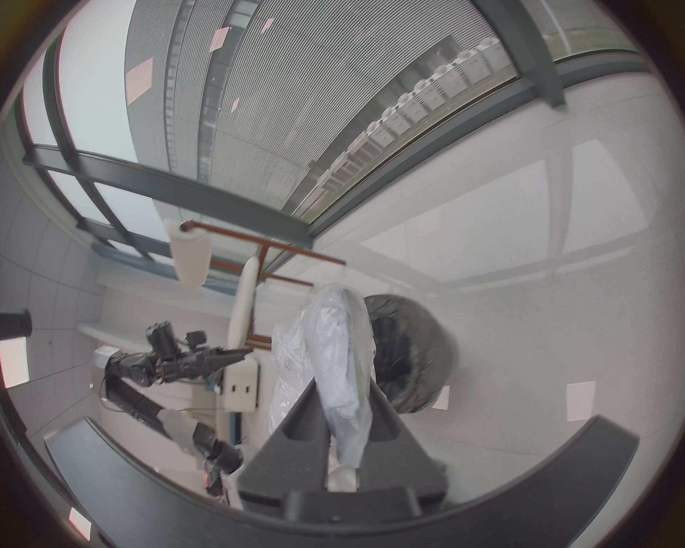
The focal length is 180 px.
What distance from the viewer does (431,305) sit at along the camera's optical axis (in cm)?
48.4

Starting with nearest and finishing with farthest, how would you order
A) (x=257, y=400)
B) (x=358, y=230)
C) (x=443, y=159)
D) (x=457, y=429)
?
(x=457, y=429), (x=443, y=159), (x=358, y=230), (x=257, y=400)

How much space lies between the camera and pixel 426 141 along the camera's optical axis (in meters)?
0.54

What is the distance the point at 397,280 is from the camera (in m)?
0.61

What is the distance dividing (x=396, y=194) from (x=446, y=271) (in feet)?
1.27

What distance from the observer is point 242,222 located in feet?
3.36

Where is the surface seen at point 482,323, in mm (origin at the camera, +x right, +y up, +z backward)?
(329, -113, -361)

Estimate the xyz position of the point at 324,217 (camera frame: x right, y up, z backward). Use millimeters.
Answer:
(-106, 340, -1076)

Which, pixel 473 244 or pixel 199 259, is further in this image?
pixel 199 259

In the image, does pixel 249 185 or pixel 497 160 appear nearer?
pixel 497 160

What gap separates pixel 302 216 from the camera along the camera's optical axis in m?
1.16

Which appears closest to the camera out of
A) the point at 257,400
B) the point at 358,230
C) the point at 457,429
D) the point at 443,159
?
the point at 457,429

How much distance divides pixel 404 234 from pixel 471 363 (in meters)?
0.45

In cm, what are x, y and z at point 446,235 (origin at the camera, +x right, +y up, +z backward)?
(30.5, 11.4, -48.7)

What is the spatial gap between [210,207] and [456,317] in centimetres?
129.9

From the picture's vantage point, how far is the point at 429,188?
564mm

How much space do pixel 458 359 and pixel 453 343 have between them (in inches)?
1.66

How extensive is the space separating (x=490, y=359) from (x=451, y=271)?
0.24m

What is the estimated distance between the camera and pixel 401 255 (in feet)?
2.03

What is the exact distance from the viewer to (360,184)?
0.82 metres

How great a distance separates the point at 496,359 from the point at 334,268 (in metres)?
0.78

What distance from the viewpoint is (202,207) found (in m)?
0.90
